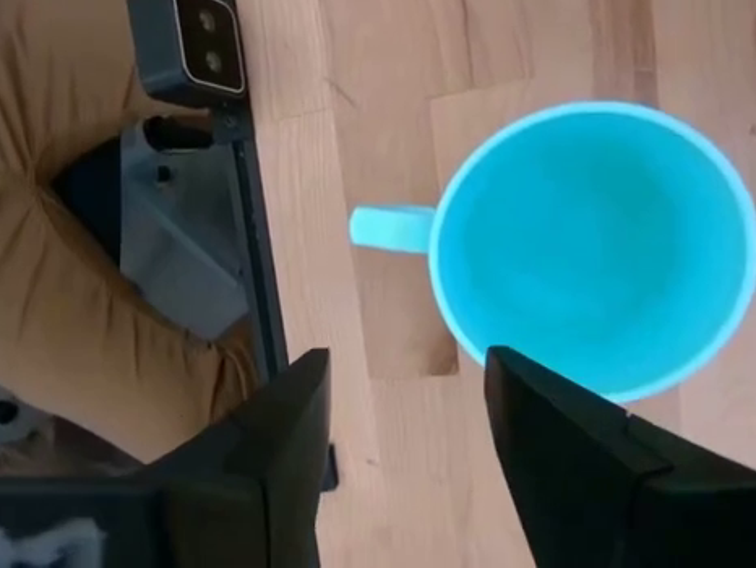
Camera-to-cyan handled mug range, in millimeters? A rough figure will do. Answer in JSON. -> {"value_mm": 206}
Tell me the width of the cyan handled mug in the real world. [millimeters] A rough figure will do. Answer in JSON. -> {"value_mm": 83}
